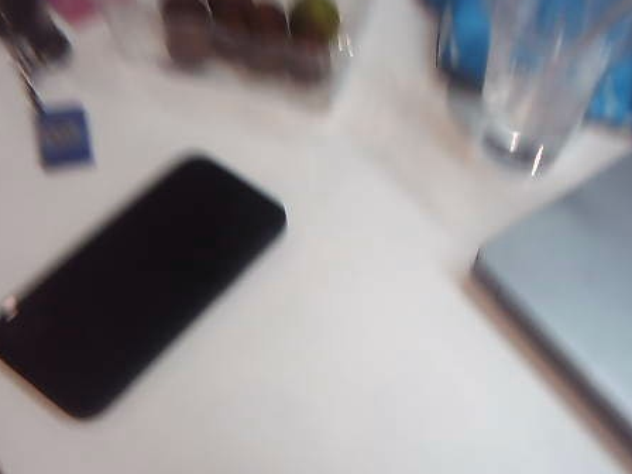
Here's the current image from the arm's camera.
Tell me the distance from the viewpoint to the black smartphone at pixel (109,308).

approx. 347 millimetres

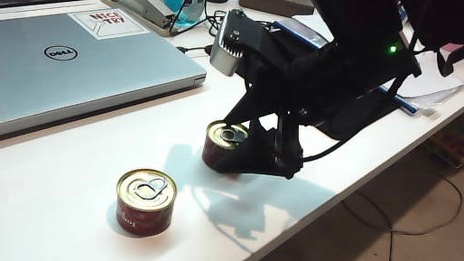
Tell me the distance from the viewpoint to the silver laptop at pixel (15,75).

approx. 480 millimetres

